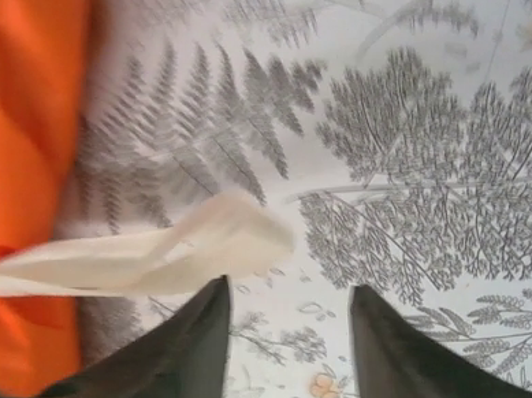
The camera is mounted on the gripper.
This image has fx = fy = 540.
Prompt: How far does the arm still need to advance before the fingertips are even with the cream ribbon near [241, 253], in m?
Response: 0.068 m

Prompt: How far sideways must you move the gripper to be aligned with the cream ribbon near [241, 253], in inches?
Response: Left 0.9 in

